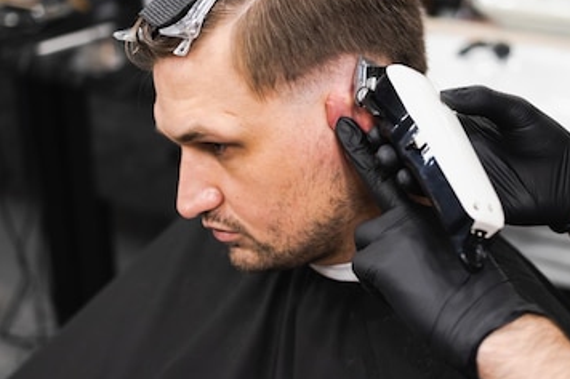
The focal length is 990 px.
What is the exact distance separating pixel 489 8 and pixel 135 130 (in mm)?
952

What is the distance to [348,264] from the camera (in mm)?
1505

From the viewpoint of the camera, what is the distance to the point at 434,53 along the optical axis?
2305 mm

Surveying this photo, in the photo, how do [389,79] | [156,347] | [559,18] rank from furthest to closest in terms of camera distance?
[559,18] > [156,347] > [389,79]

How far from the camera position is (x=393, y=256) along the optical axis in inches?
44.8

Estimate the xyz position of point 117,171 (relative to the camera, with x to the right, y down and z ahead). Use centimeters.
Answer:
(-45, -5, 272)

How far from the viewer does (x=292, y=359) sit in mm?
1530

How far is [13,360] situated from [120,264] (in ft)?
1.65

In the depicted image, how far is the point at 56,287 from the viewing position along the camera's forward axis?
119 inches

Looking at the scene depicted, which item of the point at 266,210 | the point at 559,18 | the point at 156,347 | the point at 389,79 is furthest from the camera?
the point at 559,18

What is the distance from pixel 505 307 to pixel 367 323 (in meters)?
0.43

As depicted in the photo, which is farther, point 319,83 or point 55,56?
point 55,56

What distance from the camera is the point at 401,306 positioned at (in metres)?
1.12

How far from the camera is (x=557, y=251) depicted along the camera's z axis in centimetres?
180

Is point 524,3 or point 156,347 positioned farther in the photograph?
point 524,3

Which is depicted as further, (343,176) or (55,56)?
(55,56)

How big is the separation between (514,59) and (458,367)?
4.30 feet

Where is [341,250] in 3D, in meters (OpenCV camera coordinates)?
(0.09, 0.09, 1.49)

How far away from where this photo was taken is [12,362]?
3109 millimetres

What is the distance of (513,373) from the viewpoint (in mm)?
1031

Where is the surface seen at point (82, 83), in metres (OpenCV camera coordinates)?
(-0.51, -0.27, 2.56)

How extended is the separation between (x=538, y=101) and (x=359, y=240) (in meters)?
1.03

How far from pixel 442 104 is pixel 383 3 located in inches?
10.3
